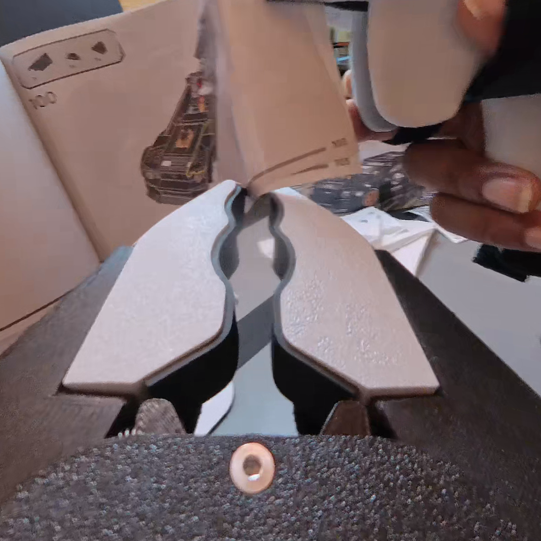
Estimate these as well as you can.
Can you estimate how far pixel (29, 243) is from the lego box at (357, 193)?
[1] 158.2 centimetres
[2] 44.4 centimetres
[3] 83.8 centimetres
[2] 44.4 centimetres
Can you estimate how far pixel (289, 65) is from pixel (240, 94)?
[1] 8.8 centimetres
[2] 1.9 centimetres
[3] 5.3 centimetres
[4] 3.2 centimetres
[2] 1.9 centimetres
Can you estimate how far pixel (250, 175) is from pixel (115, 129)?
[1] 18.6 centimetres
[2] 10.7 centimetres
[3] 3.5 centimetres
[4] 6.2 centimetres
[2] 10.7 centimetres
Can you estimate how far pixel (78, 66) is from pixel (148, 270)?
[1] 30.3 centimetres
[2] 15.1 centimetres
[2] 15.1 centimetres
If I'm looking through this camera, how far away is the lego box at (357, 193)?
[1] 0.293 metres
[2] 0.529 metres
[2] 0.529 metres
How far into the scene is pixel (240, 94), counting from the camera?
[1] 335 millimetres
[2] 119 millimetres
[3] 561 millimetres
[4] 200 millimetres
[2] 119 millimetres
